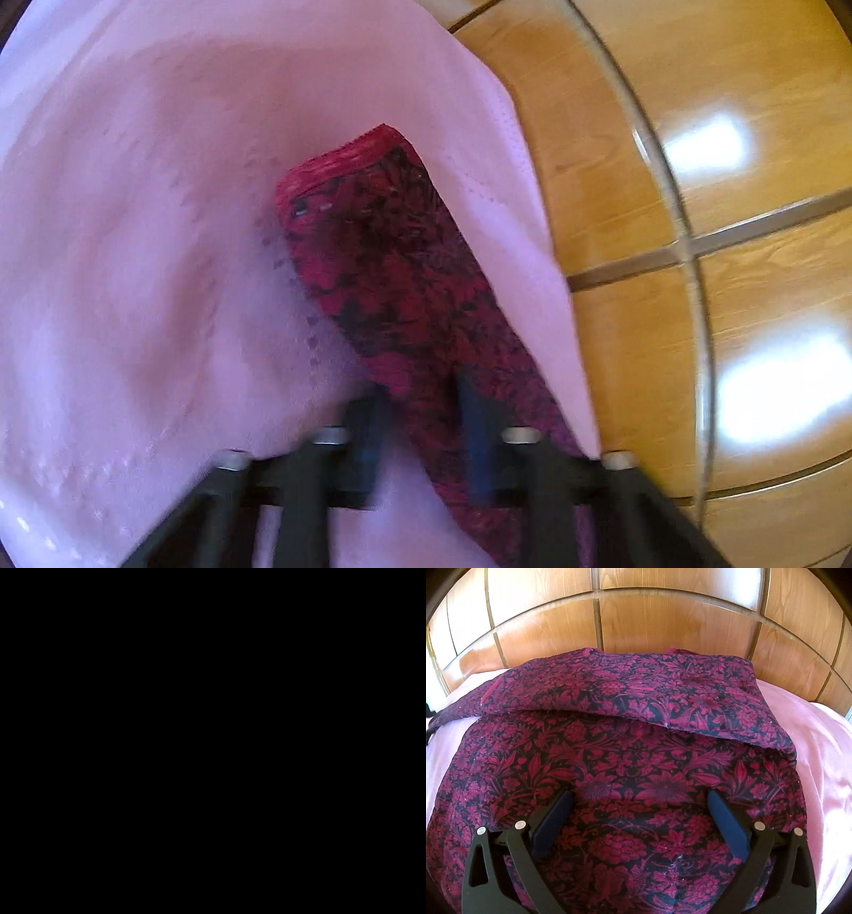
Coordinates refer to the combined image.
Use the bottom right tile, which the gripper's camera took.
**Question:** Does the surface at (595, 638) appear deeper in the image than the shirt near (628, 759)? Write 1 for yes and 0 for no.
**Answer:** 1

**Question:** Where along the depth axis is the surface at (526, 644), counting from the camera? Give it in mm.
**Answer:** The camera is 324 mm from the surface at (526, 644).

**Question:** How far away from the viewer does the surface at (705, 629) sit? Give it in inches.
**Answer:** Roughly 11.2 in.

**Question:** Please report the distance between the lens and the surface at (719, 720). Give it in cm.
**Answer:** About 12.0 cm.

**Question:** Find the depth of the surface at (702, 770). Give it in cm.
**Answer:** 11.4 cm or so.

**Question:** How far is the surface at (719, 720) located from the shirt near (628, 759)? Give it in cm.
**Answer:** 7.8 cm

